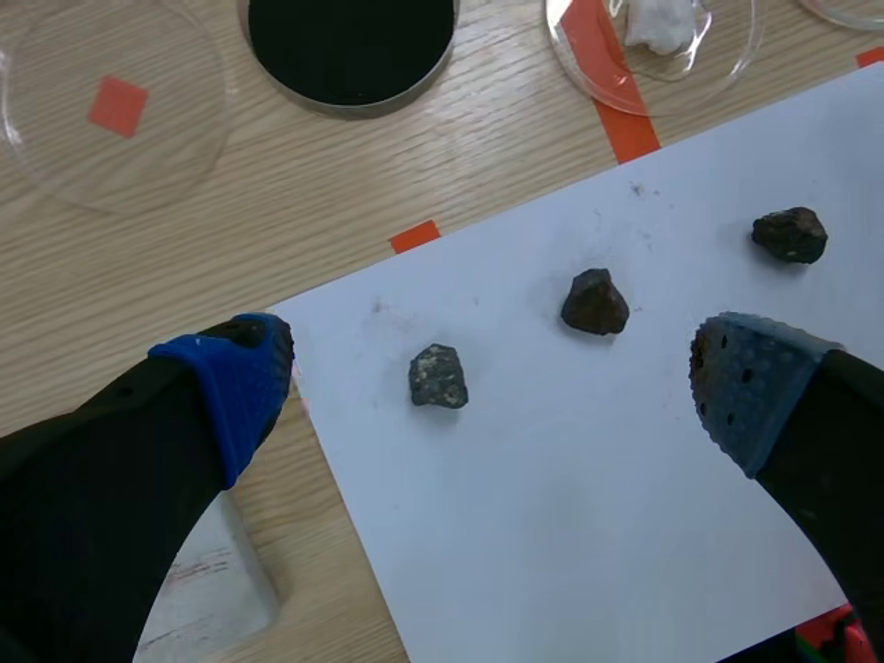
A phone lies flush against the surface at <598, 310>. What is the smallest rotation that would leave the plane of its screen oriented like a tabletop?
About 39°
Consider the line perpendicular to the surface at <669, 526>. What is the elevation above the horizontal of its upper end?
About 89°
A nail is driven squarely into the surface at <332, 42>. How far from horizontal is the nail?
About 87°
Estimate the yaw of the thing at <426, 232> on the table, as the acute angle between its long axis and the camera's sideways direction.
About 27°
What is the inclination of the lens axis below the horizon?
About 87°
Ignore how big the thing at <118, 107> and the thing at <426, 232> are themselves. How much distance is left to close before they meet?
About 11.2cm
